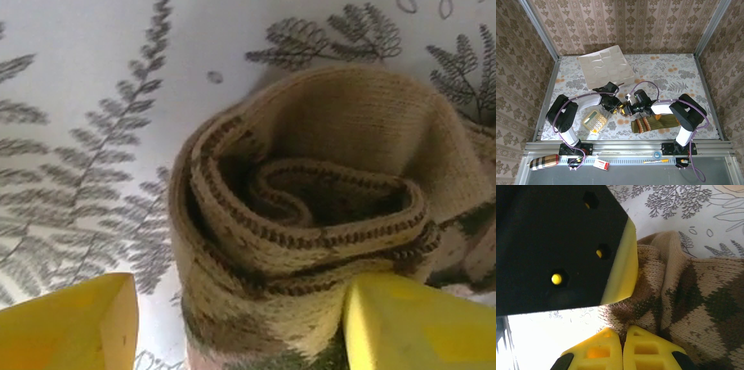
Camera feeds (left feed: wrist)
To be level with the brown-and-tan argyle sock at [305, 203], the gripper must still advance 0.7 cm.
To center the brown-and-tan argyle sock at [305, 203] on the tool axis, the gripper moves 1.2 cm to the right and 1.6 cm up.
